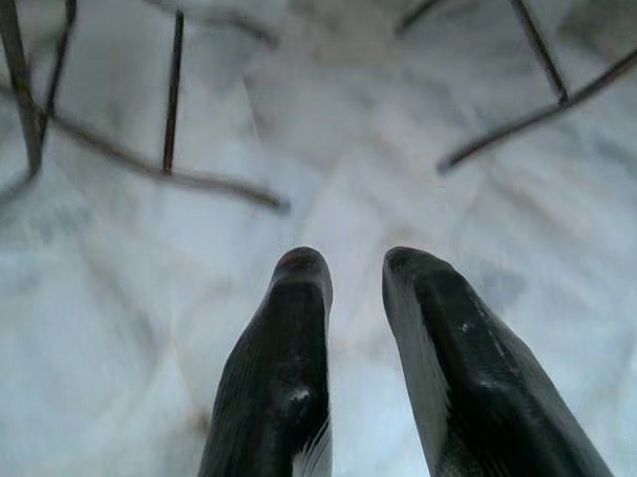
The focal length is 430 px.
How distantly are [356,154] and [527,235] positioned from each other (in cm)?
36.6

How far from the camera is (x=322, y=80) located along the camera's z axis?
95.6 cm

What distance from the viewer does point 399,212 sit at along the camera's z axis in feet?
2.715

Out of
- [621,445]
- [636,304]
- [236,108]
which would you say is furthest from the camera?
[236,108]

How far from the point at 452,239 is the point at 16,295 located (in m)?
0.849

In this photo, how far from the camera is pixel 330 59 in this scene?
98.0 cm

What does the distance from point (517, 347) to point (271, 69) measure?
39.92 inches

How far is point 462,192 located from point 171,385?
25.33 inches

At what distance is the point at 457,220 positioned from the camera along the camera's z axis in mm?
822

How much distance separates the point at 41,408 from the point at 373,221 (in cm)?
67.8

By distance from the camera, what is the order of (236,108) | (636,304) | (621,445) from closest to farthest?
(621,445), (636,304), (236,108)

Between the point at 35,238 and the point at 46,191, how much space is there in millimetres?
108

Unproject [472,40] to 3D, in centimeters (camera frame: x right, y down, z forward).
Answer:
(35.3, -45.5, 97.1)

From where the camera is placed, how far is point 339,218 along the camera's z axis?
2.713 ft

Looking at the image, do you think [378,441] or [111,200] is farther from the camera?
[111,200]

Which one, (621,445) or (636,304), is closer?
(621,445)

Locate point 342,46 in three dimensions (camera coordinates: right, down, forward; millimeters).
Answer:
(56, -452, 994)

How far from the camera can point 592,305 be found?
2.549 feet

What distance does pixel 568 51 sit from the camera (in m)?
0.941

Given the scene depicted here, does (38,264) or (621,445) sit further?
(38,264)

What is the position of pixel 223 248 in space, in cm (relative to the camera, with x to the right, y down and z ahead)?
(-18.4, 2.0, 81.6)

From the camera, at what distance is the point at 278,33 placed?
102.9 centimetres

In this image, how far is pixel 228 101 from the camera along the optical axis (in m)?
0.951
